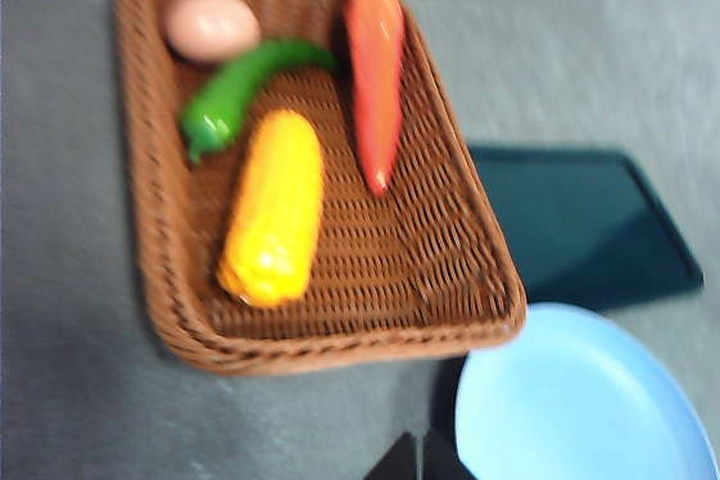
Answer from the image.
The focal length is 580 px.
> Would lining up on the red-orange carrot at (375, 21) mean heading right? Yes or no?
no
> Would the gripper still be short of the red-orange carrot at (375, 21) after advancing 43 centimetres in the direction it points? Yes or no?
no
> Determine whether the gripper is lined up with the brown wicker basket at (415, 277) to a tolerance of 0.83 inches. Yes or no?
no
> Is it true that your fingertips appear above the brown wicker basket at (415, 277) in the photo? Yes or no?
no
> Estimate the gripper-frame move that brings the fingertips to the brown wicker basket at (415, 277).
left: 0.5 centimetres, down: 4.2 centimetres and forward: 25.3 centimetres
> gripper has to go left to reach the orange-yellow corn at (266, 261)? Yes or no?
yes
